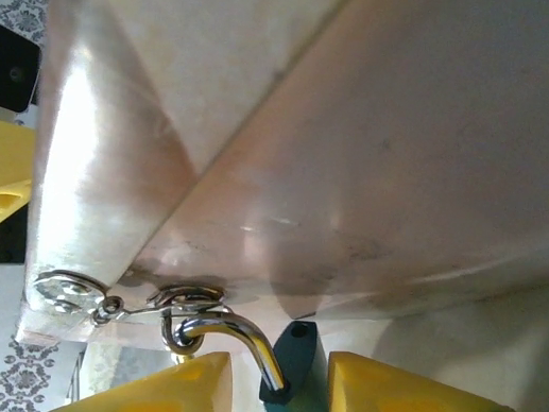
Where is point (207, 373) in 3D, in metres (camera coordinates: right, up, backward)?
(-0.013, -0.032, -0.079)

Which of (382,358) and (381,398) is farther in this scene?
(382,358)

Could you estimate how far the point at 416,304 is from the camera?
9.7 centimetres

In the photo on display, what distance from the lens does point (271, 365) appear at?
0.088 meters

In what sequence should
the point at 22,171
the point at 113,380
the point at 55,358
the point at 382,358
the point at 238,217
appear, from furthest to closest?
the point at 55,358 > the point at 113,380 > the point at 22,171 > the point at 382,358 > the point at 238,217

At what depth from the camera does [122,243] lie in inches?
2.70

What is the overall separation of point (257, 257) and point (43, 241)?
1.44 inches

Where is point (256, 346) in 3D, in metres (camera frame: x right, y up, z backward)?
(-0.004, -0.029, -0.086)

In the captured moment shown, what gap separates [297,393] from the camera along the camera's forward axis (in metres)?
0.091

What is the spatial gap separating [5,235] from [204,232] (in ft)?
0.652

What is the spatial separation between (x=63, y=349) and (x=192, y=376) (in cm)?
71.3

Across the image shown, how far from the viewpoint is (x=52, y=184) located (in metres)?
0.055

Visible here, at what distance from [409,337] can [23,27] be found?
726 millimetres

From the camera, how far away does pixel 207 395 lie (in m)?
0.070

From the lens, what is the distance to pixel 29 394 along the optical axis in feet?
2.165

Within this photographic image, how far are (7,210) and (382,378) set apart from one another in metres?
0.162

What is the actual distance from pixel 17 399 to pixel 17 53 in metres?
0.634

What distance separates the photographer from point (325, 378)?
104 millimetres

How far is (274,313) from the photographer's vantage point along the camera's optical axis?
110 millimetres

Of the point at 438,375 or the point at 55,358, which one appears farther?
the point at 55,358

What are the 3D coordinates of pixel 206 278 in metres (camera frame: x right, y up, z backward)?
(-0.014, -0.015, -0.085)

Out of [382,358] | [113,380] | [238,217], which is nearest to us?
[238,217]
